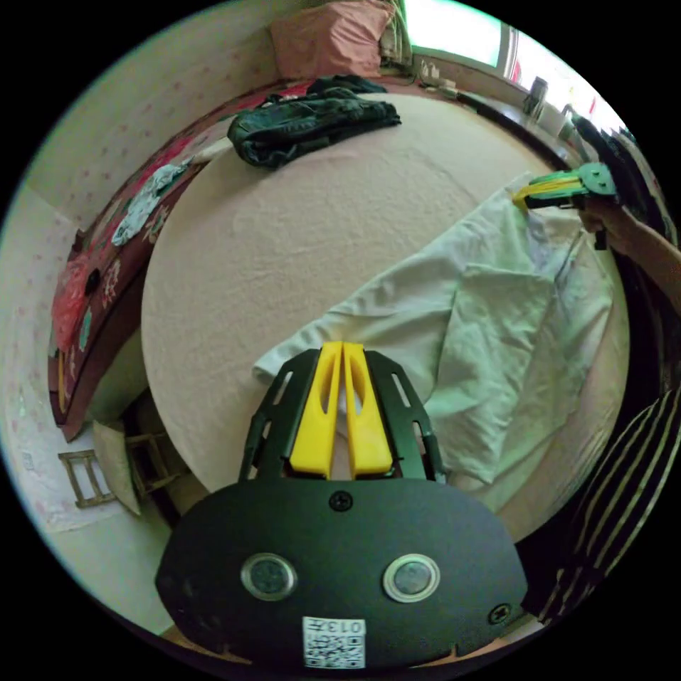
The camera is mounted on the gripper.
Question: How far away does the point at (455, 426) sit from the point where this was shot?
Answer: Approx. 12.0 cm

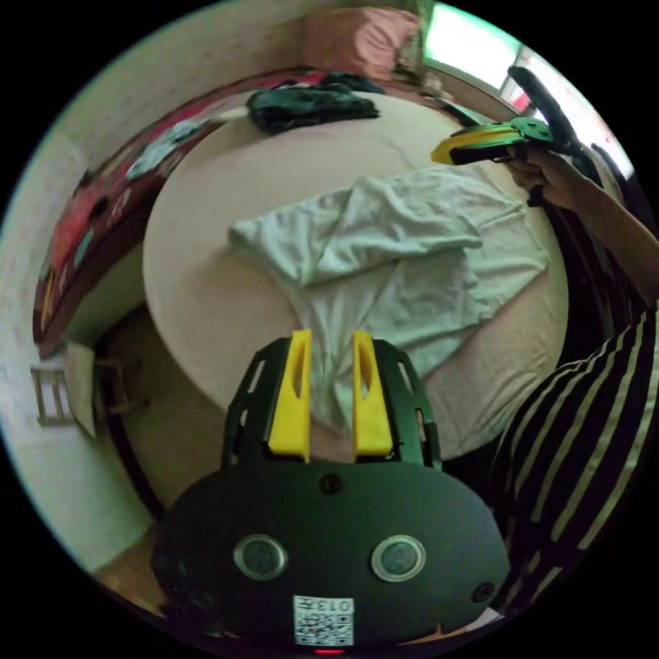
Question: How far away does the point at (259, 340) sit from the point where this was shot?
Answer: Approx. 19.1 cm

